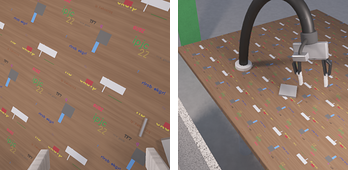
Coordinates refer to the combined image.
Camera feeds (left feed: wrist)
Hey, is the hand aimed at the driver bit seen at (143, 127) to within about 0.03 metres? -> No
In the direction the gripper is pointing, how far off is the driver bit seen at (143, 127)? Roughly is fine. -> 0.10 metres
